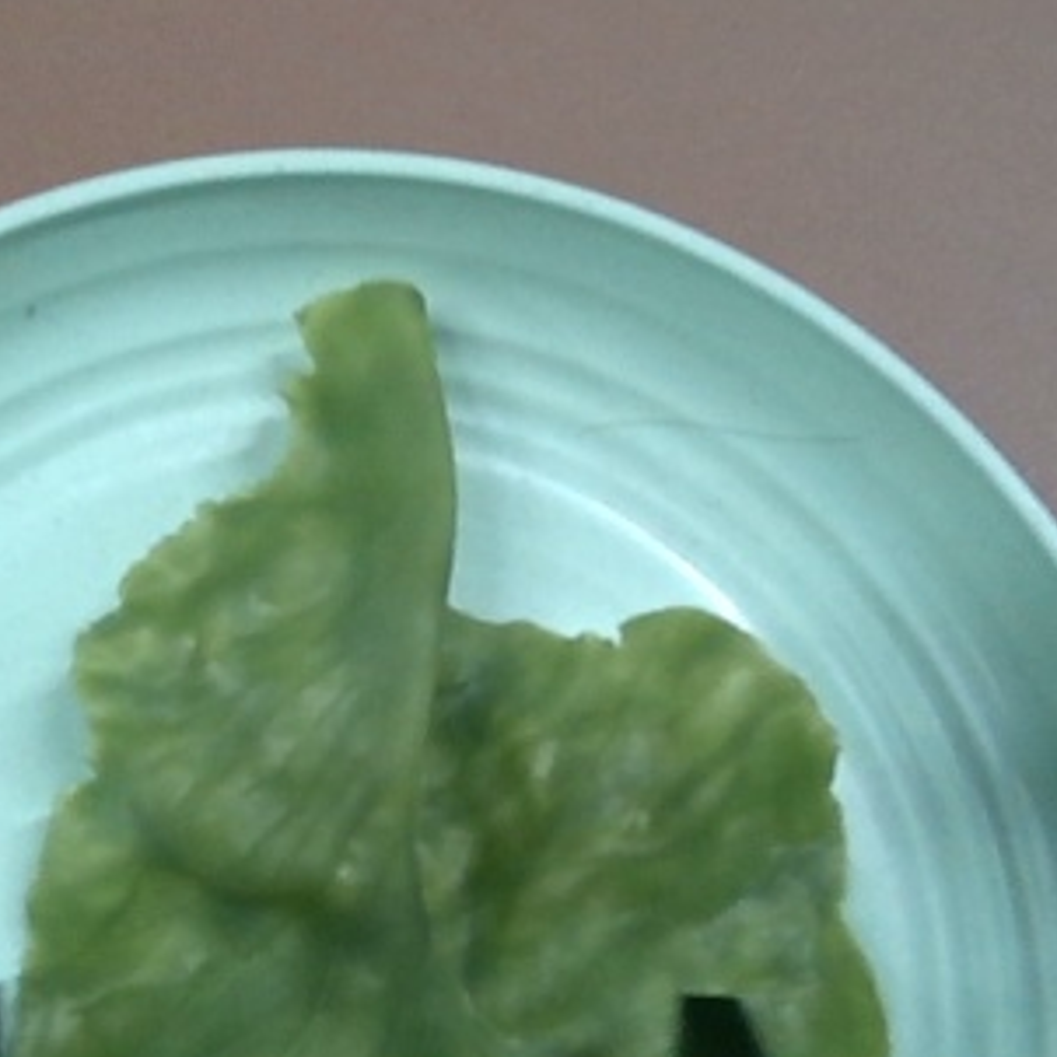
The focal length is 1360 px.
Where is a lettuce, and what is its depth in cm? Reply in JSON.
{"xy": [393, 866], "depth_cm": 14.8}
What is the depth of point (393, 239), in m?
0.174
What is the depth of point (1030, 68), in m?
0.227
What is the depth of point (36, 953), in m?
0.153
